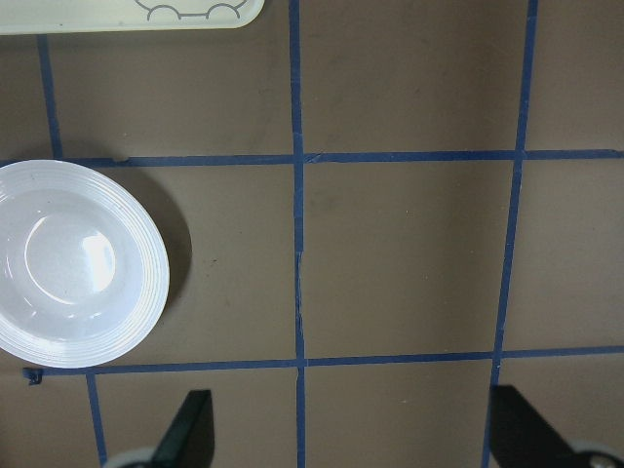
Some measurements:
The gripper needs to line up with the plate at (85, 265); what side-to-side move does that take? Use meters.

left 0.258 m

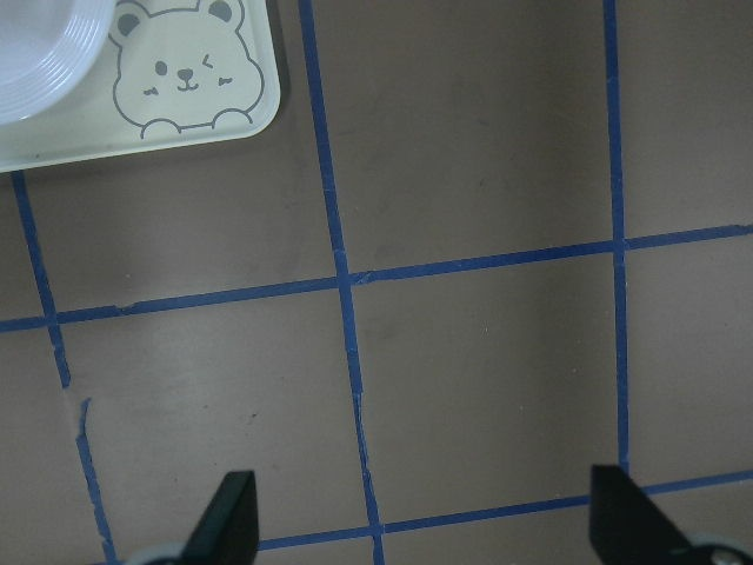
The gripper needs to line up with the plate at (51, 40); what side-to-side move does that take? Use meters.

left 0.253 m

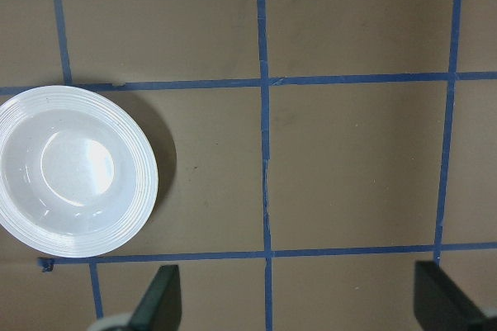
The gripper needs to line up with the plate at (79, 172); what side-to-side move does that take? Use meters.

left 0.255 m

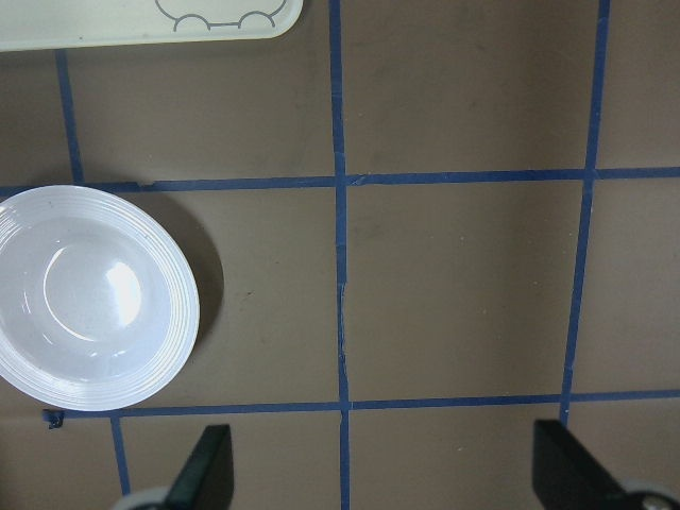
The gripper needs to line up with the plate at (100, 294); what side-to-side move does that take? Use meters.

left 0.250 m

